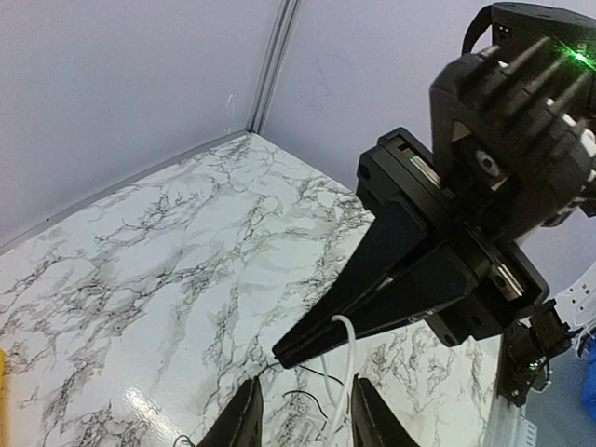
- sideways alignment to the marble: left 190 millimetres
